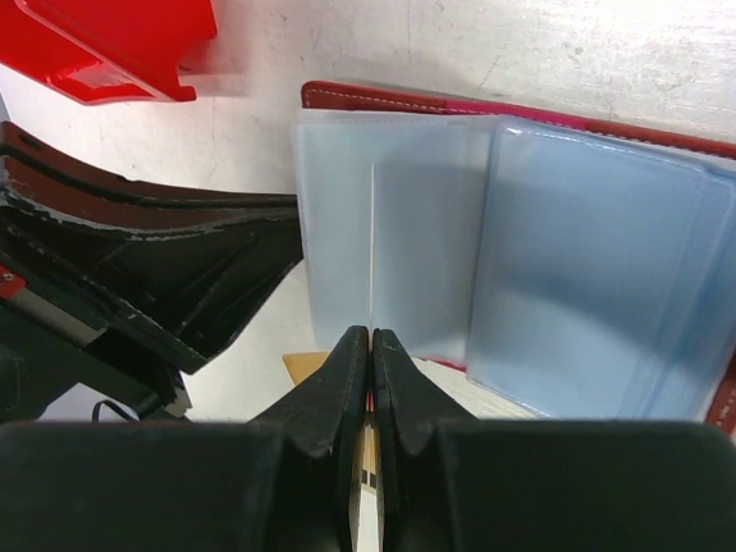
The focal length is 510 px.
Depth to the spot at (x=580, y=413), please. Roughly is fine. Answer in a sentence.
The estimated depth of the spot at (x=580, y=413) from the camera is 0.16 m.

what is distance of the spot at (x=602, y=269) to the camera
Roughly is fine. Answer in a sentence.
The z-distance from the camera to the spot at (x=602, y=269) is 0.14 m.

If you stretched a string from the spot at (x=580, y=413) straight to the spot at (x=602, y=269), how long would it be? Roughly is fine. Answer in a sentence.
In the real scene, the spot at (x=580, y=413) and the spot at (x=602, y=269) are separated by 0.05 m, point to point.

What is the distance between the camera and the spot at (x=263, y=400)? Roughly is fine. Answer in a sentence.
The picture puts the spot at (x=263, y=400) at a depth of 0.36 m.

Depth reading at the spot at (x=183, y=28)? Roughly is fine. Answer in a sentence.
The distance from the camera to the spot at (x=183, y=28) is 0.22 m.

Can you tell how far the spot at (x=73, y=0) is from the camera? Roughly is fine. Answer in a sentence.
The camera sees the spot at (x=73, y=0) at a depth of 0.18 m.

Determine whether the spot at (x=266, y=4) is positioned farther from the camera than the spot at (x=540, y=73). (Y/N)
Y

